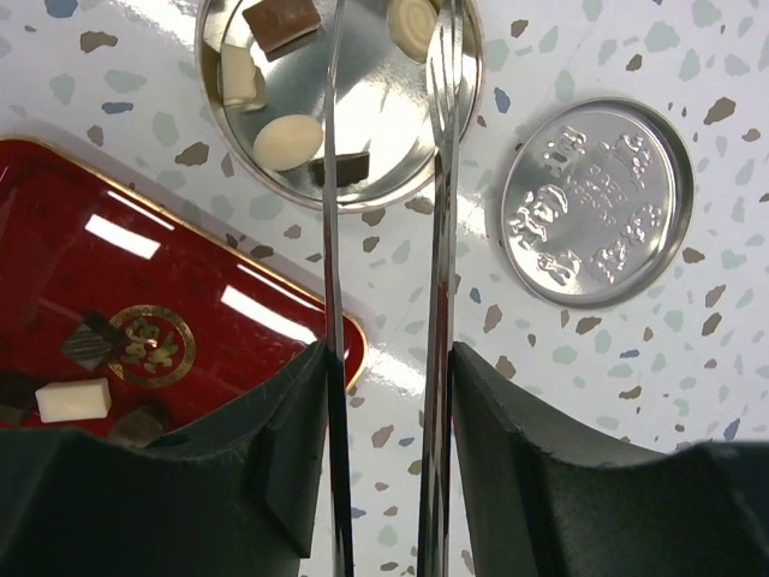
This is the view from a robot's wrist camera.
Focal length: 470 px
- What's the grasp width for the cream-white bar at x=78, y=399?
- It's about 0.024 m across.
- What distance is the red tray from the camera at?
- Looks like 0.274 m.
